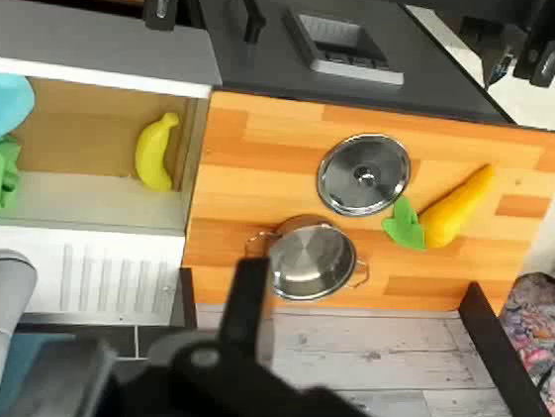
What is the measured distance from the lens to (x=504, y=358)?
0.775m

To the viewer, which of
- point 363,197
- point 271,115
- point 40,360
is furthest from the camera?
point 363,197

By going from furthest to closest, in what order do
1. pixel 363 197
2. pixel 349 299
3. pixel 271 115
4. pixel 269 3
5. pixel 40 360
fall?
pixel 269 3 > pixel 349 299 > pixel 363 197 > pixel 271 115 > pixel 40 360

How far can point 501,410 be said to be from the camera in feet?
2.439

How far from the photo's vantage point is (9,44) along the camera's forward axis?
26.00 inches

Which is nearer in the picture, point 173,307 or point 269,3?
point 173,307

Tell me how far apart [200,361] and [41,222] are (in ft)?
2.115

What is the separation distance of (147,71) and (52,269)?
0.701 ft

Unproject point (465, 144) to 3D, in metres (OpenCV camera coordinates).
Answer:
(0.189, -0.065, 0.716)

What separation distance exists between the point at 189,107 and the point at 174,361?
63.9cm

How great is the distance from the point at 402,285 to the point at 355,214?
0.409ft

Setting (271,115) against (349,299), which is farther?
(349,299)

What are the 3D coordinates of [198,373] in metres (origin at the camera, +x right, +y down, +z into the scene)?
(-0.012, 0.025, 0.111)

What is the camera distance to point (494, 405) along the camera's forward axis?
74.7 centimetres

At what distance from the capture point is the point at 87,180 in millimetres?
791

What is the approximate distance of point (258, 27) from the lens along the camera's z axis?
0.807 metres

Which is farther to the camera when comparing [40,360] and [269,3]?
[269,3]

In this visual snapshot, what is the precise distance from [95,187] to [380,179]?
0.300 meters

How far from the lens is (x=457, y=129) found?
2.317 feet

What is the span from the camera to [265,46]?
0.802 metres

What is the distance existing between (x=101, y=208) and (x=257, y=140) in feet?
0.625

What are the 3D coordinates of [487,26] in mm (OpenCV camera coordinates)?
(162, -141, 548)

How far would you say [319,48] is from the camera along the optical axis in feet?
2.921
